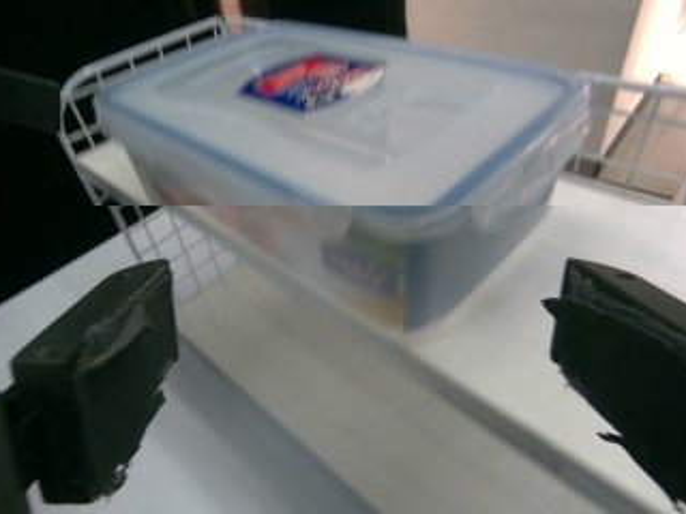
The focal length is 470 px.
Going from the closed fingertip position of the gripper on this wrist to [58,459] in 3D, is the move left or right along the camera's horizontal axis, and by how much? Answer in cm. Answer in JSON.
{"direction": "left", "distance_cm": 4.3}

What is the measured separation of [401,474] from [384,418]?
0.140 feet

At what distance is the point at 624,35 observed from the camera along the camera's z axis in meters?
1.39

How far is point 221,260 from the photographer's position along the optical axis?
0.51m

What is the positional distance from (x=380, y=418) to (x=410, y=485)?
0.05m

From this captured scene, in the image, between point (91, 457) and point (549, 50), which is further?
point (549, 50)

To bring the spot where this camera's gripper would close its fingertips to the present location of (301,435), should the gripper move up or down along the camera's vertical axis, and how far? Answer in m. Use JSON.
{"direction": "down", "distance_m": 0.128}

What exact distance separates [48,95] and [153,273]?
0.20 meters

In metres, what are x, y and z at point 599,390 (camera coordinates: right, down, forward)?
(0.046, 0.024, 0.085)

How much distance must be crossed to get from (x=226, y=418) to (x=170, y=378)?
0.236 ft

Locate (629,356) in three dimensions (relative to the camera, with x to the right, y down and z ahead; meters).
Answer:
(0.047, 0.016, 0.077)

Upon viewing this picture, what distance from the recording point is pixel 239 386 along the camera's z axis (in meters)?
0.39

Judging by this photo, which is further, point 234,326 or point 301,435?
point 234,326

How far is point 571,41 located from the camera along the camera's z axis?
1482 mm

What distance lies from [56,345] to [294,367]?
34.2 centimetres

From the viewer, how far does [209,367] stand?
415 millimetres

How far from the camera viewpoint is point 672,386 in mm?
70

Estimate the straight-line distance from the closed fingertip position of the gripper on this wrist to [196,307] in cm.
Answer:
37.7

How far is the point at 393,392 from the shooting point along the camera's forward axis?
0.37 meters

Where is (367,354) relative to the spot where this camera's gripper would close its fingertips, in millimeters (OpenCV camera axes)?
(16, 76, 282)

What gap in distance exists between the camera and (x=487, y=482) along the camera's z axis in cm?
31.1

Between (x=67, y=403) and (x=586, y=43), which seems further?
(x=586, y=43)

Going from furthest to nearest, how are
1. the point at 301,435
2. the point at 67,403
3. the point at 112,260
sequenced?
the point at 112,260
the point at 301,435
the point at 67,403

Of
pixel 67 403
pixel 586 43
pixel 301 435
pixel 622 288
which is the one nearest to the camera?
pixel 67 403

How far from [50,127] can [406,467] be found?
30.1 centimetres

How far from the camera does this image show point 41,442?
0.199 feet

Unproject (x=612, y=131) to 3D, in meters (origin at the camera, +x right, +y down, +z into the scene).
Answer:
(0.912, -0.426, 1.608)
